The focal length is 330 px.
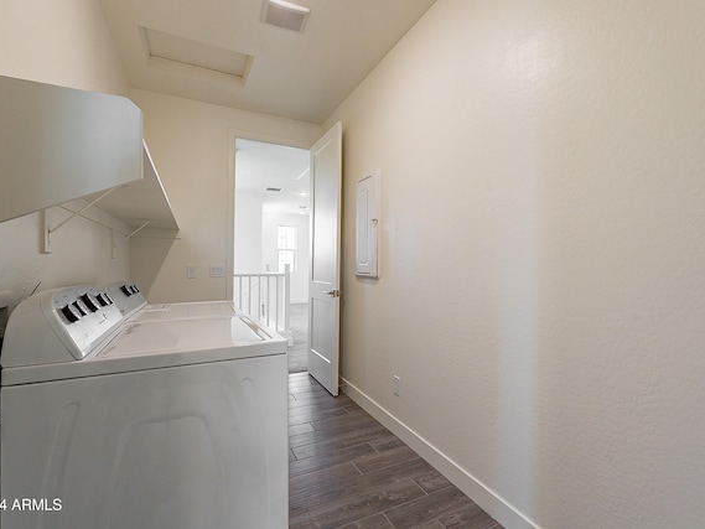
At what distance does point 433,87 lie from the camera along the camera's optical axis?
5.98 feet

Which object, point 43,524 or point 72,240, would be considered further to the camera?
point 72,240

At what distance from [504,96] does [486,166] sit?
294mm

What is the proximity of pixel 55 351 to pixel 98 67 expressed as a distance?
1.79 metres

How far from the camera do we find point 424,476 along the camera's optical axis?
5.63 ft

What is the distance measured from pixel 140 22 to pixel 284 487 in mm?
2561

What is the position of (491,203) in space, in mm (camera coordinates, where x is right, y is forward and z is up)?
(626, 1441, 271)

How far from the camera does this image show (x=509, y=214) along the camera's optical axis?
1354 mm

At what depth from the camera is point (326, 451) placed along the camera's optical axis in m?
1.98

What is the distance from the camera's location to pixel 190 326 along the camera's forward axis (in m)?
1.28

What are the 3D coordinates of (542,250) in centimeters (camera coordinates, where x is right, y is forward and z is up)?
(73, 122, 5)

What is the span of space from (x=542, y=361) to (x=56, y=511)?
4.82 ft

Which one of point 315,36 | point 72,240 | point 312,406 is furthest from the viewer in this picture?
point 312,406

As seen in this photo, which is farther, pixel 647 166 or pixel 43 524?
pixel 647 166

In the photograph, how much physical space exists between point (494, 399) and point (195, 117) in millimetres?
3134

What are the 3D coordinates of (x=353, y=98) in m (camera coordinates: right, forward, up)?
(0.02, 2.75, 1.38)

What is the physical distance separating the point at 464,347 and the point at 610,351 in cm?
65

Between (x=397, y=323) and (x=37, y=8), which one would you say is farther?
(x=397, y=323)

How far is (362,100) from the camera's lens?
103 inches

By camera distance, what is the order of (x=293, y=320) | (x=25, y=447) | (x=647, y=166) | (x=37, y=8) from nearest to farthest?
(x=25, y=447), (x=647, y=166), (x=37, y=8), (x=293, y=320)

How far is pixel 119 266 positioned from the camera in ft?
8.03

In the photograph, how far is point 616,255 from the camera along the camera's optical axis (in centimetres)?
99

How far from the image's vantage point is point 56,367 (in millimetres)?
795
